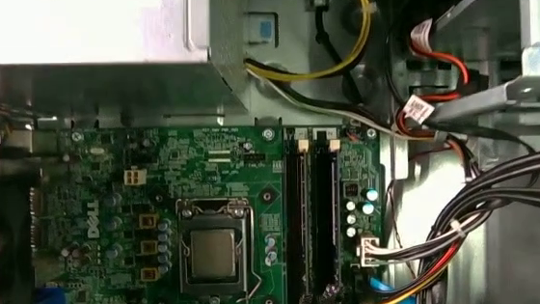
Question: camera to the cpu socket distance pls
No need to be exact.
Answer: Roughly 26 centimeters

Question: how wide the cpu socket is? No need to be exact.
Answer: Roughly 5 centimeters

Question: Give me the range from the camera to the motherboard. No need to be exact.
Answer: Roughly 26 centimeters

